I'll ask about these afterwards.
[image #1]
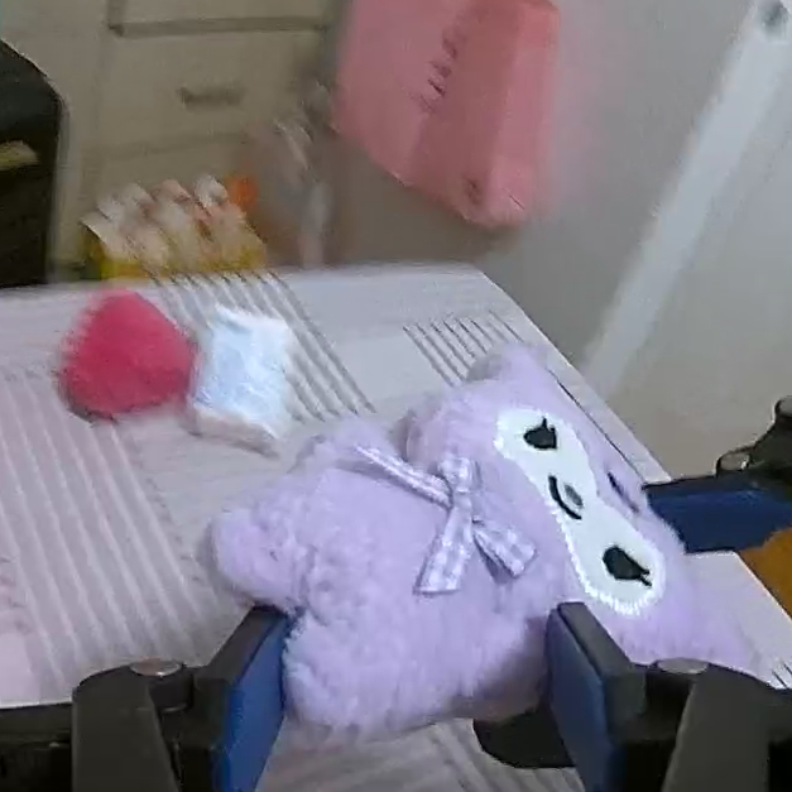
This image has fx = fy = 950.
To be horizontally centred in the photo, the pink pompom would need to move right.
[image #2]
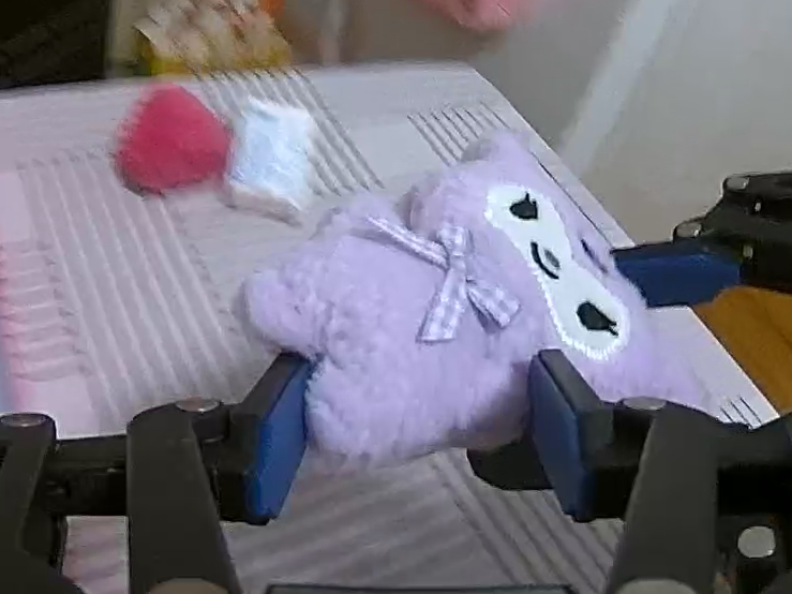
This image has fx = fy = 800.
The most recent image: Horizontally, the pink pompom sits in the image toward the left.
